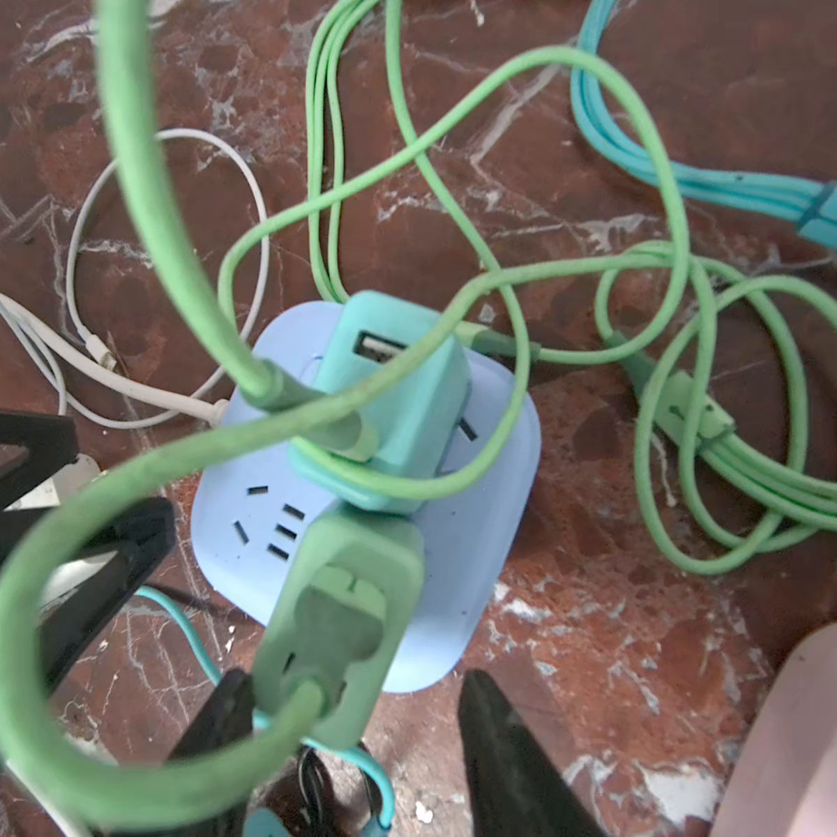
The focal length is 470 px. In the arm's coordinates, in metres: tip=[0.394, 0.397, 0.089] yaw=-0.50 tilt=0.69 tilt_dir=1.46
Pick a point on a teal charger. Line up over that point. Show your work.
Teal charger: at (412, 416)
Where the gripper would land: (345, 691)
Offset right in the image ≈ 0.016 m
Offset up in the image ≈ 0.050 m
Image right, in the arm's axes = (cos(yaw), sin(yaw)) = (cos(-0.50), sin(-0.50)) = (0.878, -0.479)
Image up, in the arm's axes = (-sin(yaw), cos(yaw)) = (0.479, 0.878)
Move = offset right · image right + offset up · image up = 0.016 · (0.878, -0.479) + 0.050 · (0.479, 0.878) = (0.038, 0.036) m
Goal = tip + move = (0.394, 0.397) + (0.038, 0.036) = (0.432, 0.433) m
Distance to move = √(0.038² + 0.036²) = 0.052 m
Lined up before the move (within 0.02 m)? 0.052 ≥ 0.02, so no
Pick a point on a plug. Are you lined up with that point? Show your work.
Plug: at (351, 588)
Where the gripper would land: (345, 691)
Offset right in the image ≈ 0.003 m
Offset up in the image ≈ 0.019 m
Image right, in the arm's axes = (cos(yaw), sin(yaw)) = (cos(-0.50), sin(-0.50)) = (0.878, -0.479)
Image up, in the arm's axes = (-sin(yaw), cos(yaw)) = (0.479, 0.878)
Move = offset right · image right + offset up · image up = 0.003 · (0.878, -0.479) + 0.019 · (0.479, 0.878) = (0.012, 0.015) m
Goal = tip + move = (0.394, 0.397) + (0.012, 0.015) = (0.406, 0.412) m
Distance to move = √(0.012² + 0.015²) = 0.019 m
Lined up (within 0.02 m)? 0.019 < 0.02, so yes
